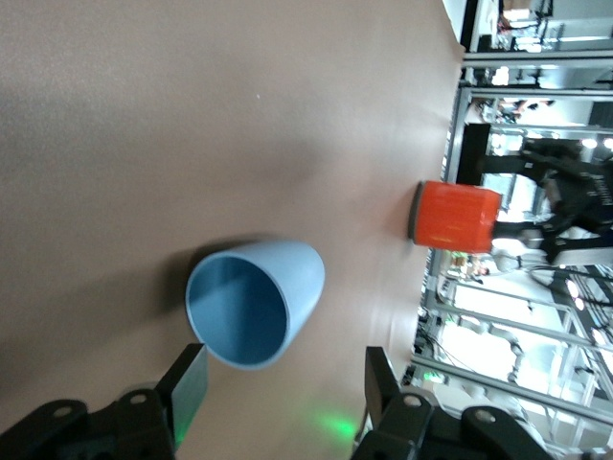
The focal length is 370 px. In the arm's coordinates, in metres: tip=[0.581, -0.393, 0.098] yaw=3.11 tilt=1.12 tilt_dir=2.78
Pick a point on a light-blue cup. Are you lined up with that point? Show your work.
Light-blue cup: pixel (252, 296)
Spot straight below the gripper: (121, 314)
Offset right in the image ≈ 0.106 m
Offset up in the image ≈ -0.045 m, after correcting for the viewing angle (in raw pixels, the point is above the landing spot)
Image right, in the arm's axes = (cos(yaw), sin(yaw)) = (cos(3.11), sin(3.11)) = (-1.000, 0.032)
Image up, in the arm's axes = (-sin(yaw), cos(yaw)) = (-0.032, -1.000)
Move = offset right · image right + offset up · image up = 0.106 · (-1.000, 0.032) + (-0.045) · (-0.032, -1.000) = (-0.105, 0.048) m
New position = tip + move = (0.581, -0.393) + (-0.105, 0.048) = (0.476, -0.345) m
Length of the move = √((-0.105)² + 0.048²) = 0.115 m
Lined up (within 0.02 m)? 0.115 ≥ 0.02, so no
